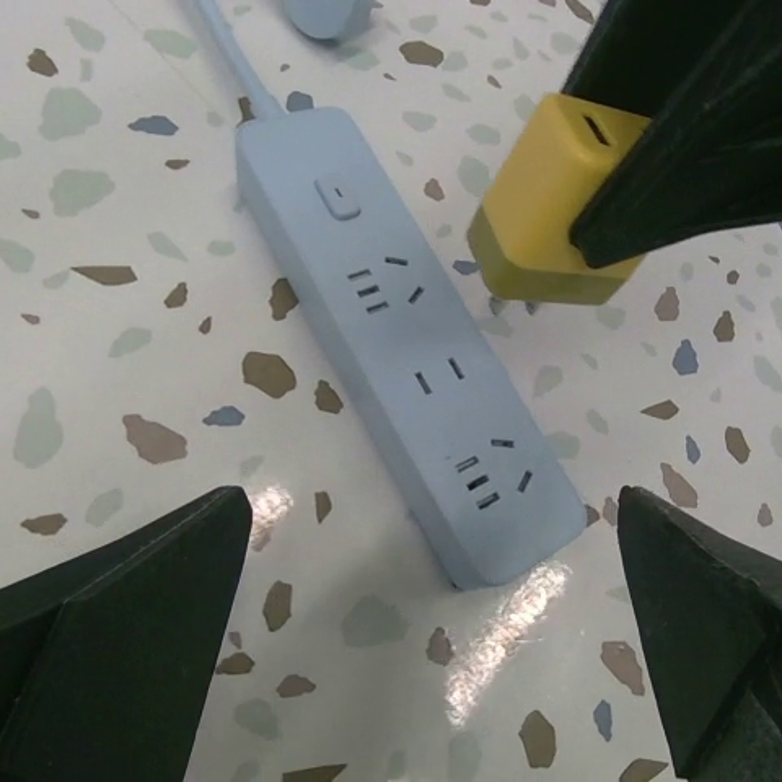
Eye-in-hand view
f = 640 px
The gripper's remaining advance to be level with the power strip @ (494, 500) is 2.4cm.
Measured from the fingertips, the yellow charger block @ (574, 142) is 8.5cm away.
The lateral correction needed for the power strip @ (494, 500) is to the right.
